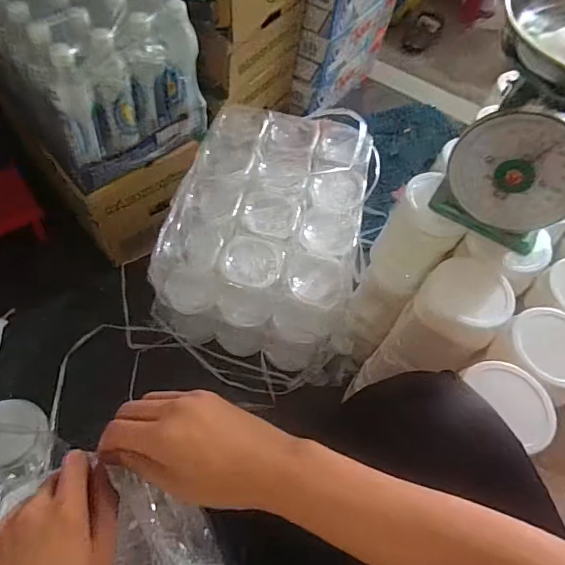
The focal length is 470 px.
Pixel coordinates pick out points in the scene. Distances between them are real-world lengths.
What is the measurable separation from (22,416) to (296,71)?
0.968 meters

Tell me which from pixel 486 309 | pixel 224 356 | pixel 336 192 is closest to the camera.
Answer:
pixel 486 309

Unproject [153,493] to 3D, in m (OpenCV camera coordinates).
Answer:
(-0.097, 0.157, 0.339)

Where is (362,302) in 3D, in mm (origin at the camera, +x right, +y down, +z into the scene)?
(132, 34, 799)

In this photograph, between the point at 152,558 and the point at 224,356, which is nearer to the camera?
the point at 152,558

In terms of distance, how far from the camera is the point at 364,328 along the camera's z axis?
2.642ft

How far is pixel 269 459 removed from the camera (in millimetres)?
333

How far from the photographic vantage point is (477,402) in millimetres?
410

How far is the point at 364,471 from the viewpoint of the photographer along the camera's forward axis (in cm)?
33.0

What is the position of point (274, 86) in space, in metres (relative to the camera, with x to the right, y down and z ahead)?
(-0.022, -0.463, 1.106)

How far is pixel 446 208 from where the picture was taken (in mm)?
595

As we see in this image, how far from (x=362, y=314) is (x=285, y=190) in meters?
0.245

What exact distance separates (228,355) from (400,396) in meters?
0.483

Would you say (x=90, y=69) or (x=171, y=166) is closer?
(x=90, y=69)

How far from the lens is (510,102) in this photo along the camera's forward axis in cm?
50.4

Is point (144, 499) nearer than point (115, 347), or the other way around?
point (144, 499)

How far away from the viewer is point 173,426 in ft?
1.080

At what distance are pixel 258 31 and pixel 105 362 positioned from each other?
70.6 centimetres

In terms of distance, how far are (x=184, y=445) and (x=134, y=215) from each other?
658 millimetres

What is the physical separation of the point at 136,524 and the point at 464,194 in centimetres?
48.3

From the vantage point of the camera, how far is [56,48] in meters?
0.636

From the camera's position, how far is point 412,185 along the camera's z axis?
0.606 metres

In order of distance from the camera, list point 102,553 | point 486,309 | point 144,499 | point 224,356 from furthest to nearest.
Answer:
1. point 224,356
2. point 486,309
3. point 144,499
4. point 102,553
